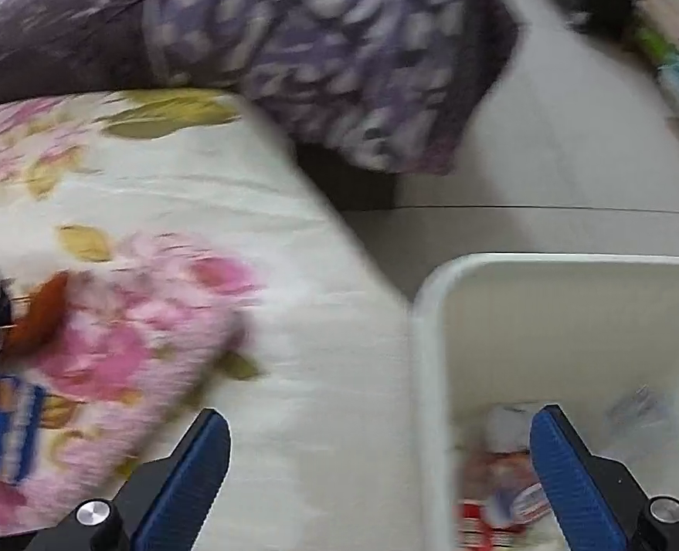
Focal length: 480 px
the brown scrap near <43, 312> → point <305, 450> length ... 160 mm
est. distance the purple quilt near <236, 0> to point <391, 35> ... 134 mm
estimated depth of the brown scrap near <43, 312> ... 225 mm
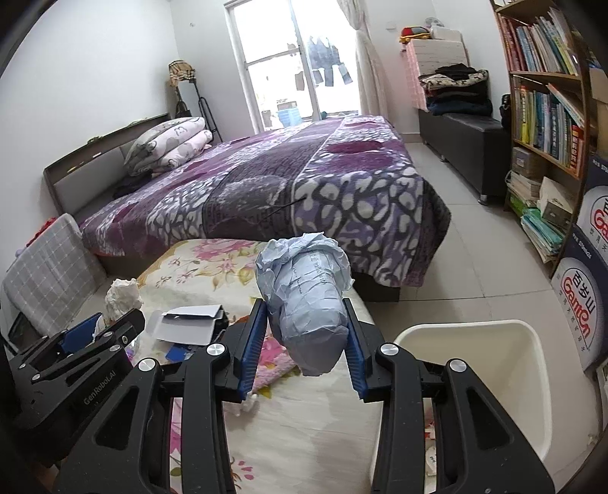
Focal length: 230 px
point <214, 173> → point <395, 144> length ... 669 mm
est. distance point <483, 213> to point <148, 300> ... 1276 mm
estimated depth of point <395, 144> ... 658 mm
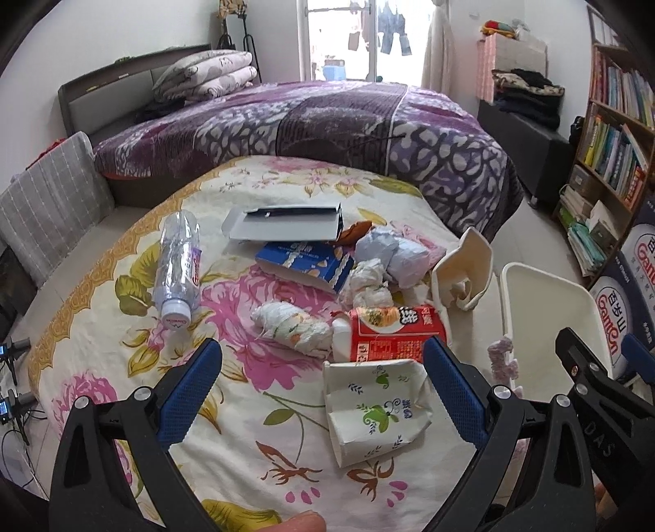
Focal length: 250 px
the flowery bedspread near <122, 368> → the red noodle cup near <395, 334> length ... 285 mm
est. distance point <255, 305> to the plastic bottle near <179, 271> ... 91 mm
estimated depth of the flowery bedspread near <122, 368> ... 198 mm
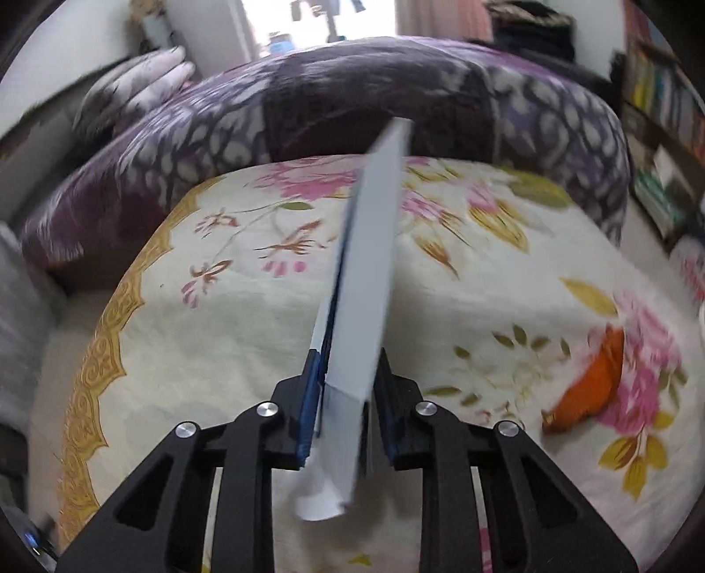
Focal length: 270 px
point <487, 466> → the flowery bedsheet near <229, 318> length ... 150 mm
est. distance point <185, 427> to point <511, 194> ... 262 mm
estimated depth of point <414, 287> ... 144 mm
